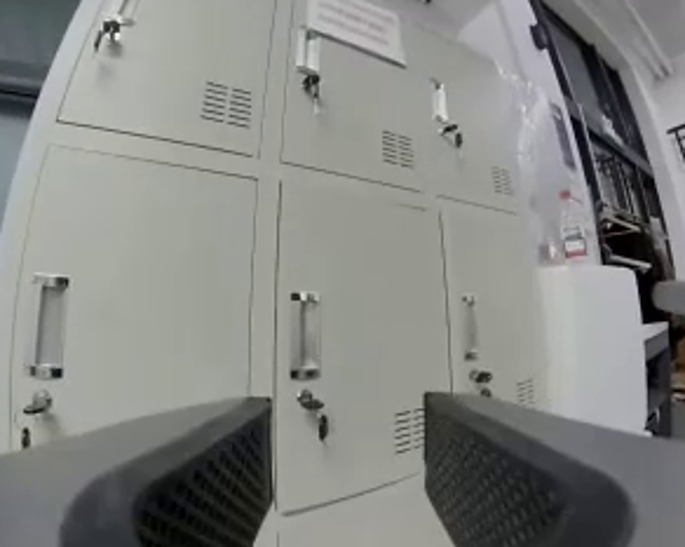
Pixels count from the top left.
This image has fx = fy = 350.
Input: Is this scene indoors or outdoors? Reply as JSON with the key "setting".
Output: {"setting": "indoors"}
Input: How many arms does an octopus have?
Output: Eight arms
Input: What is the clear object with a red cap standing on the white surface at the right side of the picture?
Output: A plastic bottle
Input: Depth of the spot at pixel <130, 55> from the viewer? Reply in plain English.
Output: Close to 37.0 centimeters.
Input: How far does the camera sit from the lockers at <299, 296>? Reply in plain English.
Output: I'd estimate 45.1 centimeters.
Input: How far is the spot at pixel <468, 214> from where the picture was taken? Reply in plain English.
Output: 63.7 centimeters or so.
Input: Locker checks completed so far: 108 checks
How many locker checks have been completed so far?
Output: So far, 108 checks have been completed.
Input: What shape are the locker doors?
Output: Rectangular
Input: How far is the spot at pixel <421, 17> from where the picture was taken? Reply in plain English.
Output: Approximately 139.3 centimeters.
